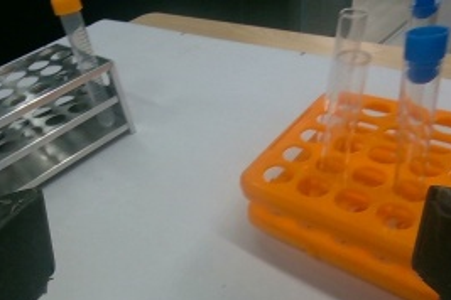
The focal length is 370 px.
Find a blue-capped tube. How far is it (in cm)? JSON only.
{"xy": [426, 37], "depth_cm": 14.4}
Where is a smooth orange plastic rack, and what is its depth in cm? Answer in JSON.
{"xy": [342, 216], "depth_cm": 18.7}
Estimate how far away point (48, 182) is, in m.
0.325
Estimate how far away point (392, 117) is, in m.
0.240
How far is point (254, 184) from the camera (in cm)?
21.6
